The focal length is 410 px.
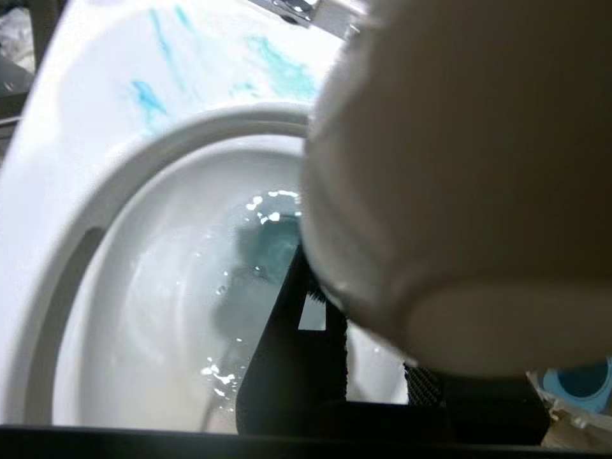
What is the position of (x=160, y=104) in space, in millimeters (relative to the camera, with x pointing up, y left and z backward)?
(80, 92, -269)

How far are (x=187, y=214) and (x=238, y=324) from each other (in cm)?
13.3

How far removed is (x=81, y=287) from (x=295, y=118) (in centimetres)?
20.5

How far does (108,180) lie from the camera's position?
0.270 meters

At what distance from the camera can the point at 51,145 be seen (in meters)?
0.262

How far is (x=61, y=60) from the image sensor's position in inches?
10.38

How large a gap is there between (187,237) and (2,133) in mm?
195

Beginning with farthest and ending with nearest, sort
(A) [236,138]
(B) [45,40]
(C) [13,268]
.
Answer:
1. (B) [45,40]
2. (A) [236,138]
3. (C) [13,268]

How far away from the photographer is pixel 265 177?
378 millimetres

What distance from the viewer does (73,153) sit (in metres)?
0.264

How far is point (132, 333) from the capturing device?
0.381 m

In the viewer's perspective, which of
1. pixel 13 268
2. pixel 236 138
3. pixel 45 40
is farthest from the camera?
pixel 45 40

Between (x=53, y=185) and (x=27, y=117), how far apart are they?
44 millimetres

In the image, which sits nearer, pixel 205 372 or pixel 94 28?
pixel 94 28

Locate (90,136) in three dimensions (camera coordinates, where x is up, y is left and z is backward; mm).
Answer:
(58, 134, -265)

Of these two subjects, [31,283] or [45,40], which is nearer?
[31,283]

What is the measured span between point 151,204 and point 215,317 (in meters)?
0.144

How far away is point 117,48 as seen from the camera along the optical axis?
266mm

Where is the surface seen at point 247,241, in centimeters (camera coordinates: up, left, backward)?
(-1.3, 6.1, -44.3)

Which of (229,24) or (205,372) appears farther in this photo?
(205,372)

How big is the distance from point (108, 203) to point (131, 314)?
0.127 metres

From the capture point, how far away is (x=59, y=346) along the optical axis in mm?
315

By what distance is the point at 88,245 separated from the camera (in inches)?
12.12
